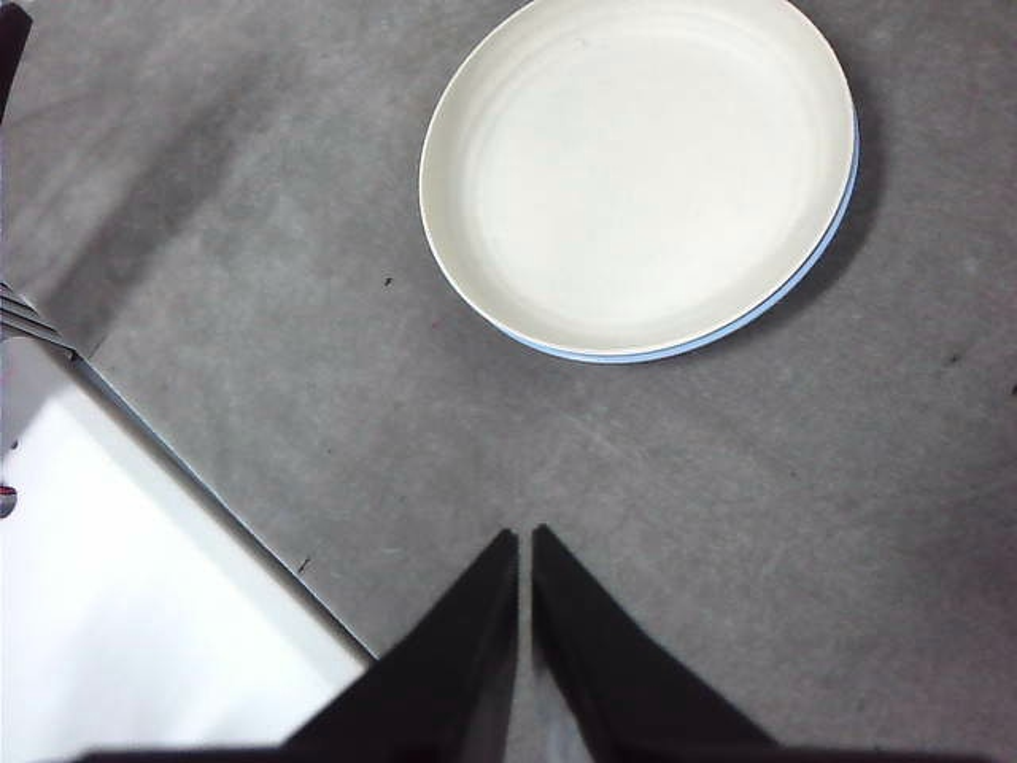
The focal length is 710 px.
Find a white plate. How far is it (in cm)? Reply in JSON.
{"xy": [638, 162], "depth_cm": 36.3}
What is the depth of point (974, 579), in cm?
26.9
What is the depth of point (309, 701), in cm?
34.2
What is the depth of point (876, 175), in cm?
32.7
